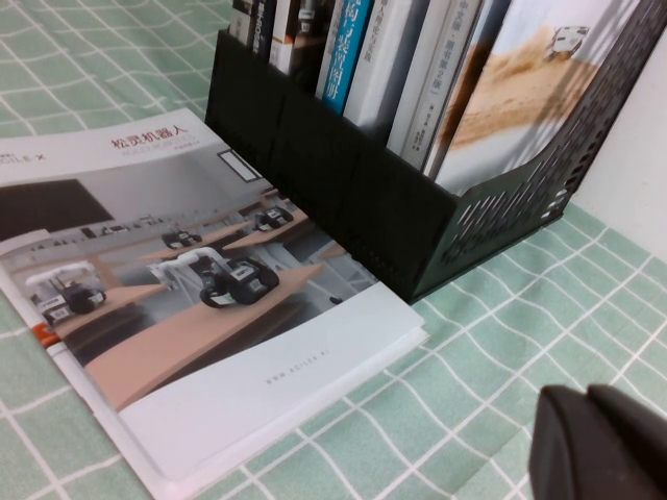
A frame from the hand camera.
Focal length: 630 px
Q: What distance is the point at (x=254, y=22) from the camera at in metres? No need to be exact.
A: 0.48
Q: Is the point at (x=112, y=367) or the point at (x=494, y=354) the nearer one?
A: point at (x=112, y=367)
Q: Identify the one closer to the camera: the point at (x=409, y=123) or the point at (x=610, y=417).
A: point at (x=610, y=417)
Q: camera to the point at (x=603, y=447) longer than camera to the point at (x=94, y=115)? Reply YES or NO.
A: NO.
Q: How far are the point at (x=94, y=115) and the point at (x=494, y=354) from each other in metres? No need to be exact.
A: 0.37
